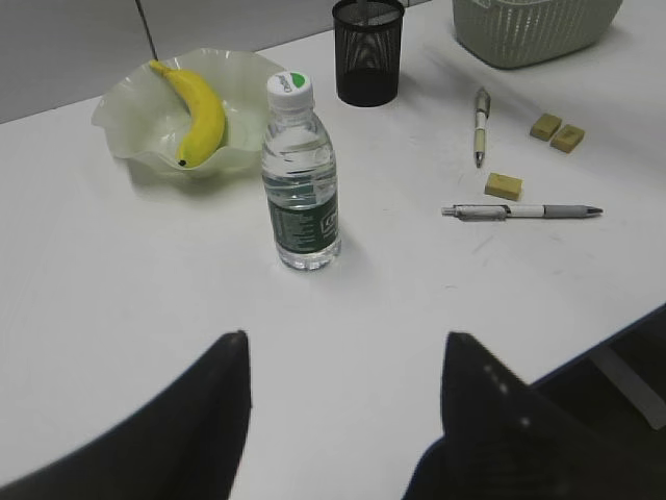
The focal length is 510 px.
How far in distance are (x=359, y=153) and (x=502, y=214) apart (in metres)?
0.167

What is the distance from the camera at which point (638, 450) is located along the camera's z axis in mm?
1041

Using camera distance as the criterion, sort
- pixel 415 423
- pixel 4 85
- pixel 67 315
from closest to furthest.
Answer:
pixel 415 423 → pixel 67 315 → pixel 4 85

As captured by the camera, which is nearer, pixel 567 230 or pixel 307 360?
pixel 307 360

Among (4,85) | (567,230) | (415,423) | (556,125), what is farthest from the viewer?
(4,85)

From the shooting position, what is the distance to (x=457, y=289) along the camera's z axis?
432 mm

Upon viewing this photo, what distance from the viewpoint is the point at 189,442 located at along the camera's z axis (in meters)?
0.078

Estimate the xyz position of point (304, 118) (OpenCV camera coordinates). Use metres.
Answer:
(-0.020, -0.079, 0.357)

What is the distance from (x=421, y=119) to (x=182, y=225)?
0.297 m

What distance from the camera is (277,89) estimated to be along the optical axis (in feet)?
1.117

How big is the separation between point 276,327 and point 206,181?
0.660 feet

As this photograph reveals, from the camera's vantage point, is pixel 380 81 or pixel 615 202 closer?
pixel 615 202

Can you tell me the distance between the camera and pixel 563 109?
59.8cm

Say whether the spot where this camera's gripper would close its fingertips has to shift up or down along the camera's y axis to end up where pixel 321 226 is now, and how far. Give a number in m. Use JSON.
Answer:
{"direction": "up", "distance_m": 0.039}

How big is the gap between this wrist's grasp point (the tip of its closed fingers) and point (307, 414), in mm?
264

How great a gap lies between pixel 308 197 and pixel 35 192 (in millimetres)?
330

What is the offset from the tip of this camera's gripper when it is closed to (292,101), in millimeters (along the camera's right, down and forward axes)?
(-30, -122, 222)

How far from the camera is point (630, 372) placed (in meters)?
1.113

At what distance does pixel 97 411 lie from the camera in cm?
37.3

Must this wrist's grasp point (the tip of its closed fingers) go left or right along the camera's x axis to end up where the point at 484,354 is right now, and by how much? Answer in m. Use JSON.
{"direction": "right", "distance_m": 0.028}

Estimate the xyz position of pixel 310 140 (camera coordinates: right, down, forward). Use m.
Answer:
(-0.016, -0.065, 0.366)

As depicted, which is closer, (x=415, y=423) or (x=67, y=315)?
(x=415, y=423)

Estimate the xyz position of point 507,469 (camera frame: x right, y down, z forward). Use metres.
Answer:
(0.027, 0.037, 0.080)

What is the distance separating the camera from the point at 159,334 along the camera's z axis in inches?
16.34

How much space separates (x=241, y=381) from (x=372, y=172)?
0.443m

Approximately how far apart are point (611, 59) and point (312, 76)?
386mm

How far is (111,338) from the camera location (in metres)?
0.415
